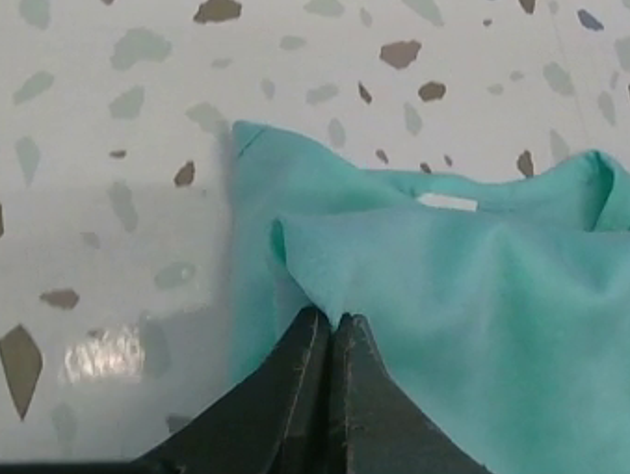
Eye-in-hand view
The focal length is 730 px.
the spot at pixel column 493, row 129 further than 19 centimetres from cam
yes
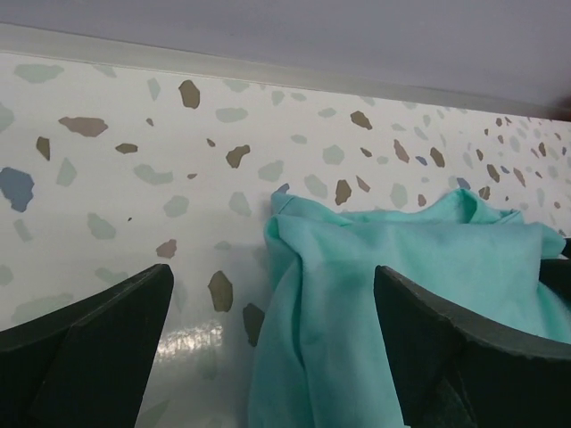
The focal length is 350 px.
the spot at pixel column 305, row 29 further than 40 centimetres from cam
no
